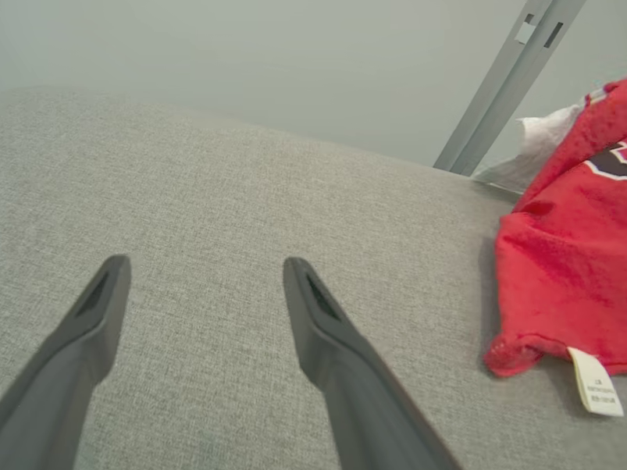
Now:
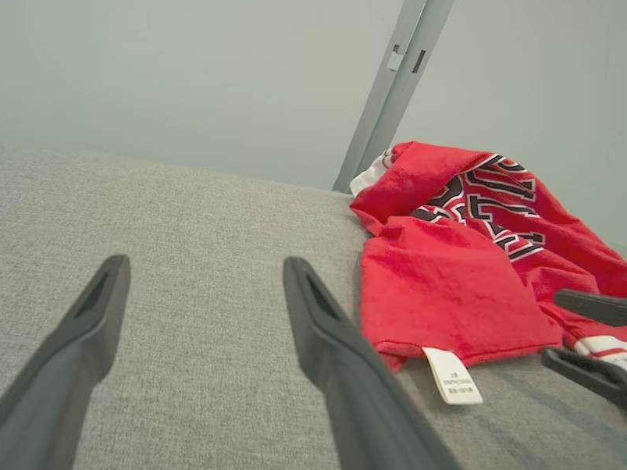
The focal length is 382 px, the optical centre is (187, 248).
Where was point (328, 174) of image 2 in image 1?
[430, 155]
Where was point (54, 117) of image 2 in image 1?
[146, 76]
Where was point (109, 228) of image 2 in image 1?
[218, 184]
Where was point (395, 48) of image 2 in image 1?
[528, 18]
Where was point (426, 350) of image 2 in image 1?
[571, 350]
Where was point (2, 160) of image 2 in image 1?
[109, 110]
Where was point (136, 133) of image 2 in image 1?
[227, 96]
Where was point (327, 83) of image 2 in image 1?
[446, 53]
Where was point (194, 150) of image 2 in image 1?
[285, 118]
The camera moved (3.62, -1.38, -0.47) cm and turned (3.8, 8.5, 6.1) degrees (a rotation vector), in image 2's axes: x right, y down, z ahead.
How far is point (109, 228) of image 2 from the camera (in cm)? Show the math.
Same point in image 1: (218, 184)
Lens distortion: small
Corrected for the turn = (218, 184) rotated by (-3.8, -8.5, -6.1) degrees = (156, 210)
Parallax in x = 156 - 109 = 47 px
Pixels from centre = 156 - 187 = -31 px
Depth = (focal length · move right - pixels from centre · move ahead) / parallax = (382 · 3.62 - (-31) · (-0.47)) / 47 = (1382.84 - 14.57) / 47 = 1368.27 / 47 = 29.1 cm
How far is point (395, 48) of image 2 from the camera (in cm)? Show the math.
Same point in image 1: (528, 18)
Lens distortion: too large to triangulate
Depth by eye ≈ 59.8 cm
